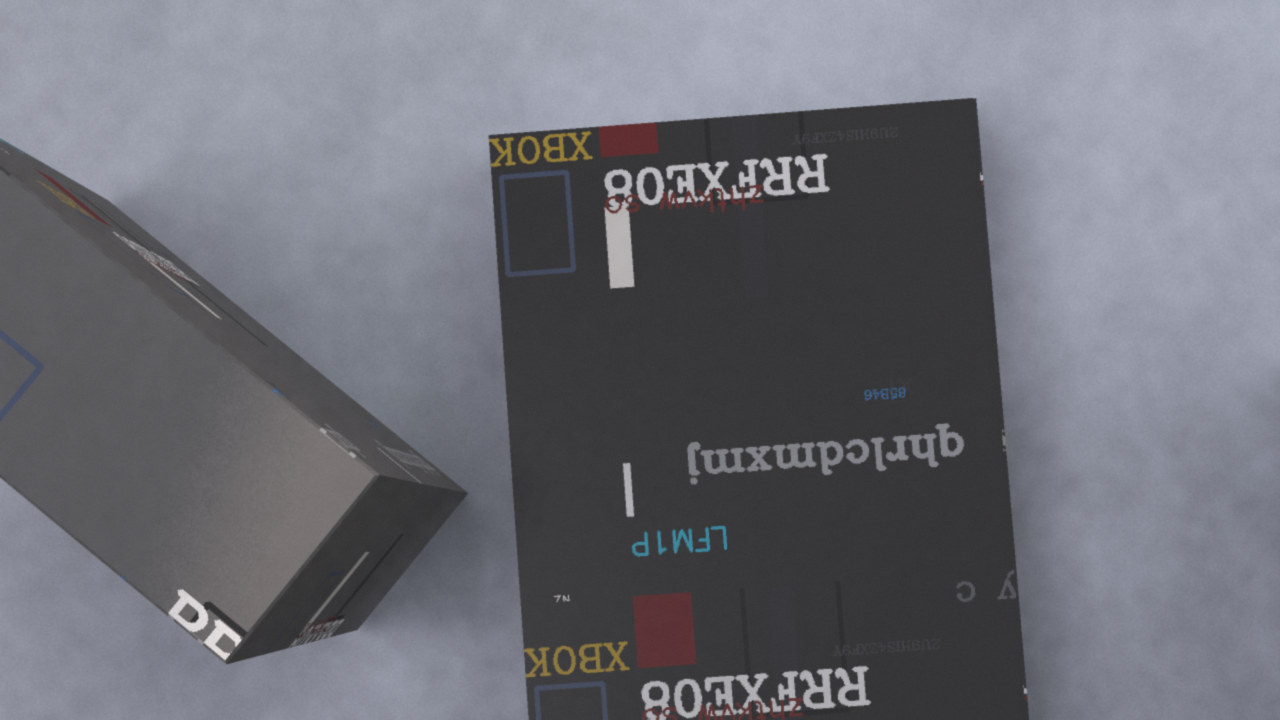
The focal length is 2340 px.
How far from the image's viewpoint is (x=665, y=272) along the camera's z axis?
0.74m

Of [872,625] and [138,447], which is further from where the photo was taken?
[872,625]

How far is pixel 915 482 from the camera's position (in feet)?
2.42

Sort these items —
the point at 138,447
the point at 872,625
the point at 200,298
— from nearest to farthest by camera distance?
the point at 138,447, the point at 200,298, the point at 872,625

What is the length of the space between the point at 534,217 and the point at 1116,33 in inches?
8.11

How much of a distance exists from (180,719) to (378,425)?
0.399 ft

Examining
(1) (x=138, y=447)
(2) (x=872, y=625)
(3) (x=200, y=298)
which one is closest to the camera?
(1) (x=138, y=447)

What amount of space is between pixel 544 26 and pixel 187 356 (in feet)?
0.86

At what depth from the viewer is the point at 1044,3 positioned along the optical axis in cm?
78.2

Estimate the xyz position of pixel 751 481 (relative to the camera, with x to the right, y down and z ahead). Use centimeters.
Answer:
(3.5, 3.8, 73.9)

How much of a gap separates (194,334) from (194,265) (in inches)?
8.87

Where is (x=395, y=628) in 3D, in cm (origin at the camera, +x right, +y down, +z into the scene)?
(-8.1, 8.9, 77.1)

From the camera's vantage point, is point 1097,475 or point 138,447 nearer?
point 138,447

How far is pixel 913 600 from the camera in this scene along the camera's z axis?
2.410 feet

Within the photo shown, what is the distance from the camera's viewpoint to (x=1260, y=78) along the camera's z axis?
0.78 metres

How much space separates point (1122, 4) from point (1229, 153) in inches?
2.41

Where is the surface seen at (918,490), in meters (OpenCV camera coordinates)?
(0.088, 0.041, 0.737)

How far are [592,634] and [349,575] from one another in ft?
0.38

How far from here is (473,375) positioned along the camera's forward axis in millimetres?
777

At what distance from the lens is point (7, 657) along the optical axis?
774 millimetres

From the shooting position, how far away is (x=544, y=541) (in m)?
0.74

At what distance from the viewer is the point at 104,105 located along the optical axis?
0.79 m
